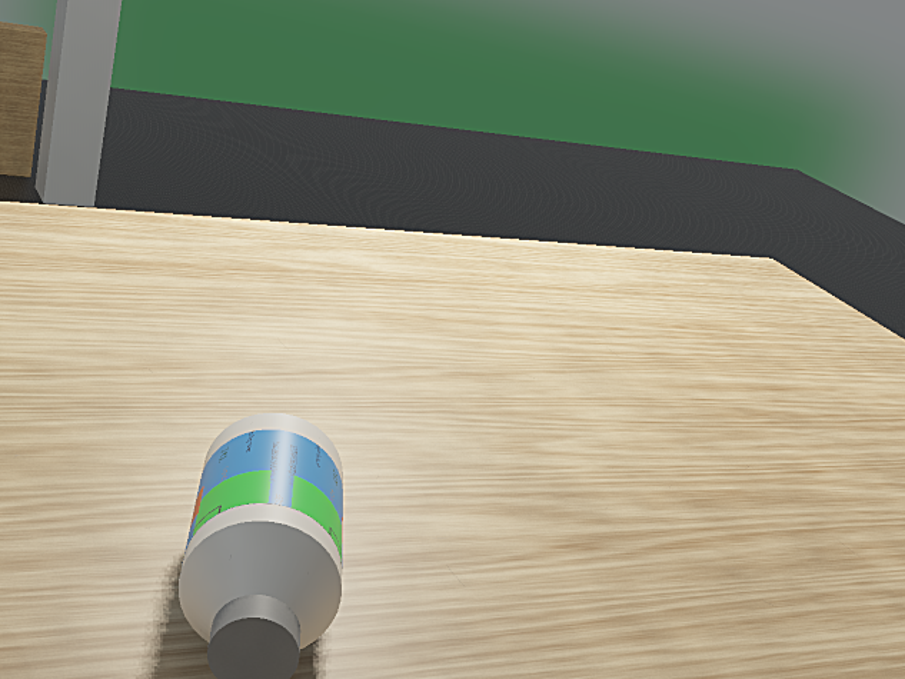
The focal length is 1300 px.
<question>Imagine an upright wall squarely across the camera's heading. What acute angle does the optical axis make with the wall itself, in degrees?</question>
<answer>69°</answer>
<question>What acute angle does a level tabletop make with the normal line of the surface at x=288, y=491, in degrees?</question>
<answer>83°</answer>
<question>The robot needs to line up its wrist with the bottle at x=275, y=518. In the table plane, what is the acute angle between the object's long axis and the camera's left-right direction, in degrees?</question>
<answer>86°</answer>
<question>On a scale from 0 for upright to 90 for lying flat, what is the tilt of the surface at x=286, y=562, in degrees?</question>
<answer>53°</answer>
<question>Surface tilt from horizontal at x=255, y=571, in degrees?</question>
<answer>35°</answer>
